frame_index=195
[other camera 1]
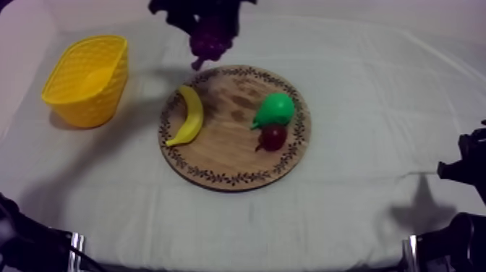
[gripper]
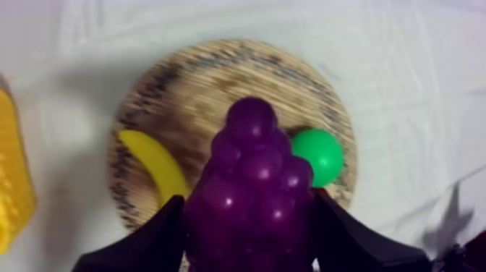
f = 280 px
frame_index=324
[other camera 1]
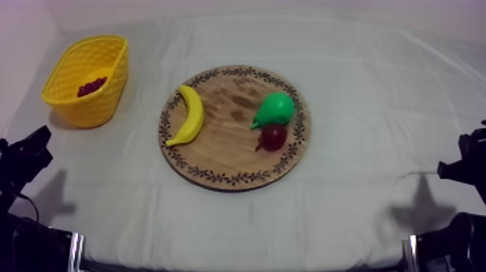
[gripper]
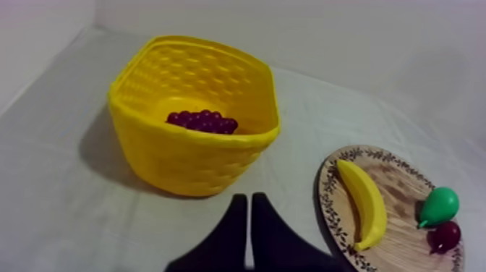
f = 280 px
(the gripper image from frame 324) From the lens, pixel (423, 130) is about 696 millimetres away.
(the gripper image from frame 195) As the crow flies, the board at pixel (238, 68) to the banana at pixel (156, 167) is 152 millimetres.
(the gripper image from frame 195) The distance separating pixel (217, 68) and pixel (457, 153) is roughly 469 millimetres.
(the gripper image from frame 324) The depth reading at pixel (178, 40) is 409 millimetres.
